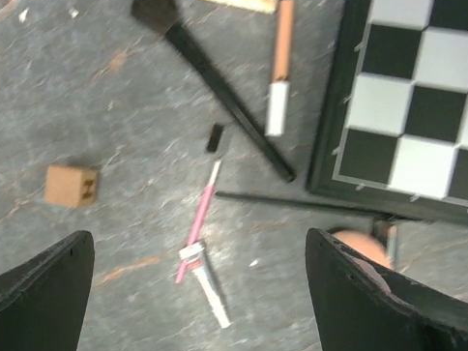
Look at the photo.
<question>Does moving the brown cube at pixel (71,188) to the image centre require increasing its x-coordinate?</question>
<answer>Yes.</answer>
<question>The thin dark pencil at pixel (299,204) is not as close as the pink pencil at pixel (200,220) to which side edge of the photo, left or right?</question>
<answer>Left.</answer>
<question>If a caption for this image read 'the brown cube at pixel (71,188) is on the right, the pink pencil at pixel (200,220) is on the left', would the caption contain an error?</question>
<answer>Yes.</answer>
